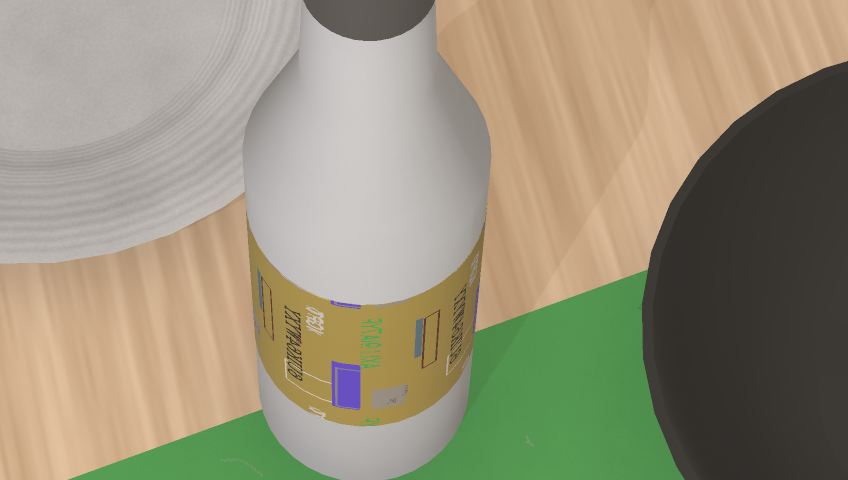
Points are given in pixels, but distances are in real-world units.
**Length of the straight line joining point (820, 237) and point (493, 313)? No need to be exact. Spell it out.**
ninety-seven millimetres

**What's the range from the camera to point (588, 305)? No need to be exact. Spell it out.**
seven hundred ninety-five millimetres

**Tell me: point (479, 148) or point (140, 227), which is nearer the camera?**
point (479, 148)

